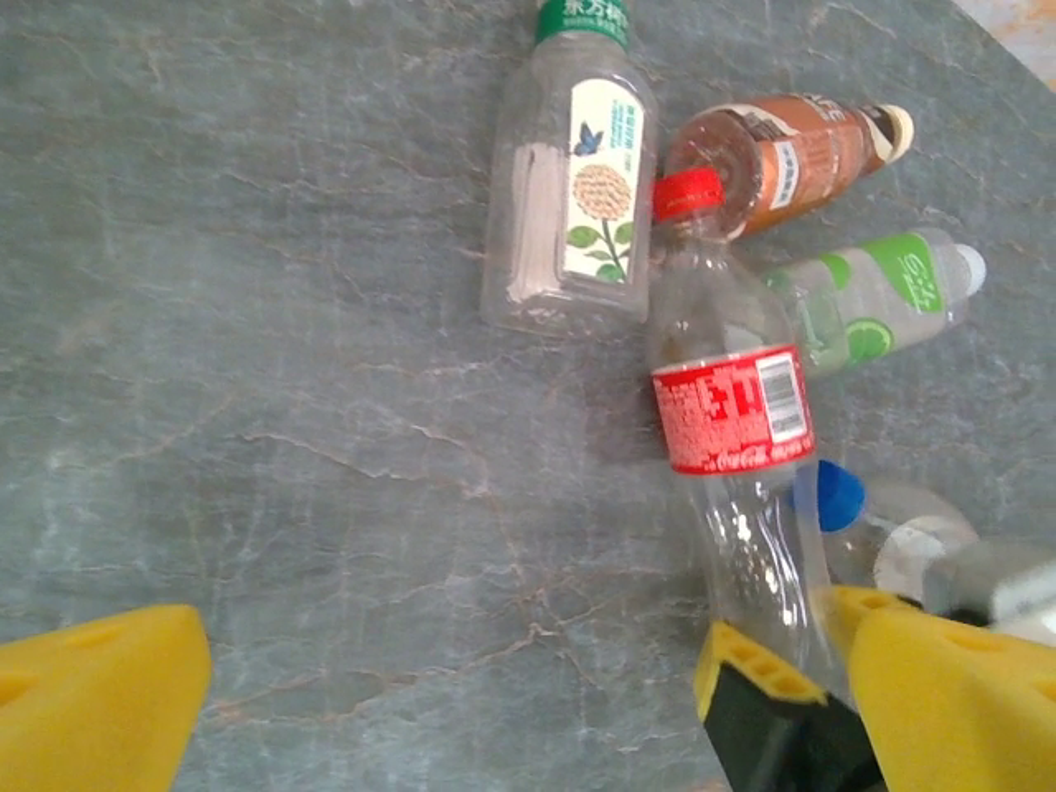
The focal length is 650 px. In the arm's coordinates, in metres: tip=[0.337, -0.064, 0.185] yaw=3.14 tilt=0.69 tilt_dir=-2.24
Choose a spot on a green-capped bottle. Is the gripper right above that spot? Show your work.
Green-capped bottle: pixel (568, 198)
Going straight down, the gripper lands at: (326, 521)
Offset right in the picture ≈ 0.075 m
Offset up in the picture ≈ 0.117 m
Picture right, in the arm's axes = (cos(yaw), sin(yaw)) = (cos(3.14), sin(3.14)) = (-1.000, 0.002)
Picture up, in the arm's axes = (-sin(yaw), cos(yaw)) = (-0.002, -1.000)
Move = offset right × picture right + offset up × picture up = 0.075 × (-1.000, 0.002) + 0.117 × (-0.002, -1.000) = (-0.075, -0.117) m
Goal = tip + move = (0.337, -0.064) + (-0.075, -0.117) = (0.262, -0.181) m
Distance to move = √((-0.075)² + (-0.117)²) = 0.139 m
Lined up (within 0.02 m)? 0.139 ≥ 0.02, so no
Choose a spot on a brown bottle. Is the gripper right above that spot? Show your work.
Brown bottle: pixel (786, 157)
Going straight down, the gripper lands at: (326, 521)
Offset right in the picture ≈ 0.176 m
Offset up in the picture ≈ 0.147 m
Picture right, in the arm's axes = (cos(yaw), sin(yaw)) = (cos(3.14), sin(3.14)) = (-1.000, 0.002)
Picture up, in the arm's axes = (-sin(yaw), cos(yaw)) = (-0.002, -1.000)
Move = offset right × picture right + offset up × picture up = 0.176 × (-1.000, 0.002) + 0.147 × (-0.002, -1.000) = (-0.176, -0.147) m
Goal = tip + move = (0.337, -0.064) + (-0.176, -0.147) = (0.161, -0.211) m
Distance to move = √((-0.176)² + (-0.147)²) = 0.229 m
Lined up (within 0.02 m)? 0.229 ≥ 0.02, so no
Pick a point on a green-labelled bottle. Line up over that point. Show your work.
Green-labelled bottle: pixel (875, 297)
Going straight down, the gripper lands at: (326, 521)
Offset right in the picture ≈ 0.235 m
Offset up in the picture ≈ 0.093 m
Picture right, in the arm's axes = (cos(yaw), sin(yaw)) = (cos(3.14), sin(3.14)) = (-1.000, 0.002)
Picture up, in the arm's axes = (-sin(yaw), cos(yaw)) = (-0.002, -1.000)
Move = offset right × picture right + offset up × picture up = 0.235 × (-1.000, 0.002) + 0.093 × (-0.002, -1.000) = (-0.235, -0.093) m
Goal = tip + move = (0.337, -0.064) + (-0.235, -0.093) = (0.102, -0.157) m
Distance to move = √((-0.235)² + (-0.093)²) = 0.253 m
Lined up before moving (within 0.02 m)? 0.253 ≥ 0.02, so no
